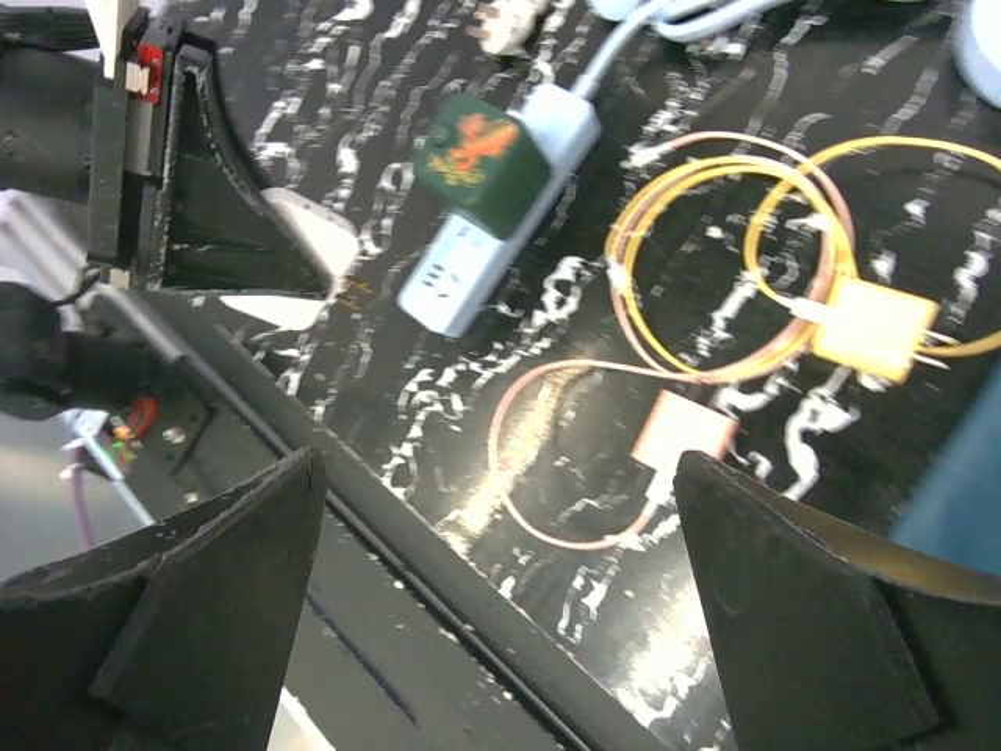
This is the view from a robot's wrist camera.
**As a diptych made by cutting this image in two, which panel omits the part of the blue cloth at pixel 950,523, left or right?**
Left

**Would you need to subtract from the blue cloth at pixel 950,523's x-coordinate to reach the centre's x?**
Yes

